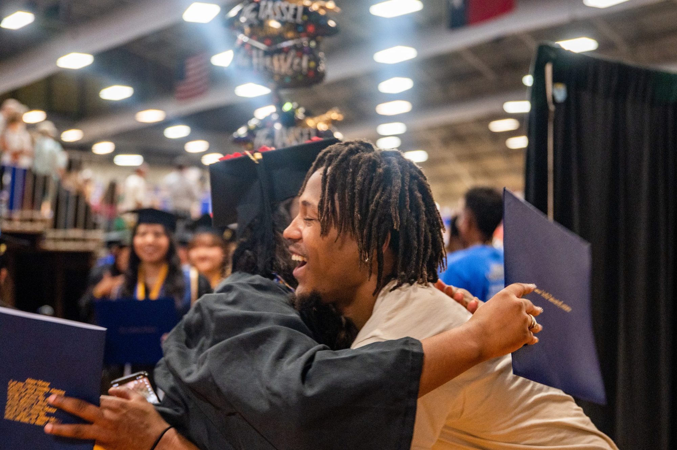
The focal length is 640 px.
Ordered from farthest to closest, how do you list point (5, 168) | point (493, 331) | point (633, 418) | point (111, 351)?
point (5, 168), point (111, 351), point (633, 418), point (493, 331)

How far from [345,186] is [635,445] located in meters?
1.75

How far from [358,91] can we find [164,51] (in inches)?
182

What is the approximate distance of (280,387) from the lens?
4.23ft

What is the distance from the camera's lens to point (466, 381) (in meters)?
1.47

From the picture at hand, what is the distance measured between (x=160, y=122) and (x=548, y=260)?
16938 millimetres

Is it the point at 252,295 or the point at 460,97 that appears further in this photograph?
the point at 460,97

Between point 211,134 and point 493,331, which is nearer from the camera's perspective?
point 493,331

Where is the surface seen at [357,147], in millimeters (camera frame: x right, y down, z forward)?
(51, -209, 1728)

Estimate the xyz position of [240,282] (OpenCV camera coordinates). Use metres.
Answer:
(-0.26, 0.15, 1.72)

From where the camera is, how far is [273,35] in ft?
9.84

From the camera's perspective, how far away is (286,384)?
1285 mm

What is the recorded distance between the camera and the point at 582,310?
1800 mm

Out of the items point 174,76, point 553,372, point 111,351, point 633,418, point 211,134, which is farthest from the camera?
point 211,134

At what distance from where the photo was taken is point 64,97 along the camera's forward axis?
16.8 meters

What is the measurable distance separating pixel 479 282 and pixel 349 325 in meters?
2.07

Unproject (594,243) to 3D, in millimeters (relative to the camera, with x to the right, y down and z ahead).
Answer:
(1025, 75, 2564)

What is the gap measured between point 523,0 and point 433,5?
187cm

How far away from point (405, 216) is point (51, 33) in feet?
37.4

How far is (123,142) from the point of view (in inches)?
750

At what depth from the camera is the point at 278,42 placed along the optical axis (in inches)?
119

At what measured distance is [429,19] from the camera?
35.3 ft
